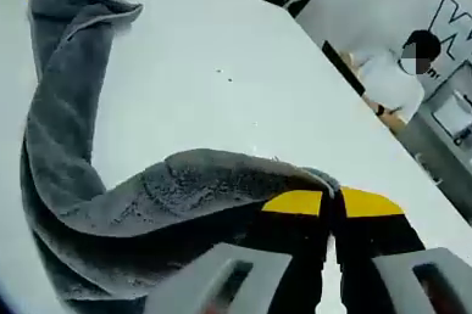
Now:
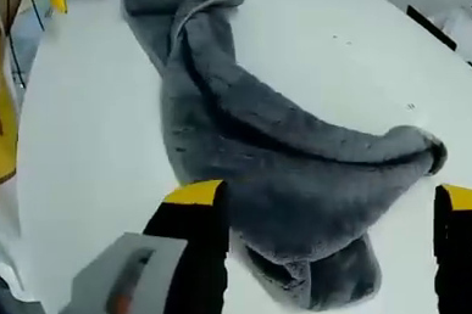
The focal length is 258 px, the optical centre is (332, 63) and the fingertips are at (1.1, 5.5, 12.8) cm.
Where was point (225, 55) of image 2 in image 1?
[86, 79]
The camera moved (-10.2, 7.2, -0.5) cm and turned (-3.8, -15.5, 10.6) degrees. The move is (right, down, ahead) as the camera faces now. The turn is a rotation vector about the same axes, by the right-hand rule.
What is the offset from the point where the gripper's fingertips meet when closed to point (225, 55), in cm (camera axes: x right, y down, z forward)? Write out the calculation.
Match in image 1: (86, 79)
Lens distortion: too large to triangulate
Estimated depth ≈ 25.0 cm
Right of the camera ≈ -11.1 cm
Down from the camera ≈ -0.9 cm
Offset = (right, down, depth) − fingertips = (-11.1, -0.9, 25.0) − (1.1, 5.5, 12.8) = (-12.2, -6.4, 12.2) cm
Is that point where the fingertips would close? no
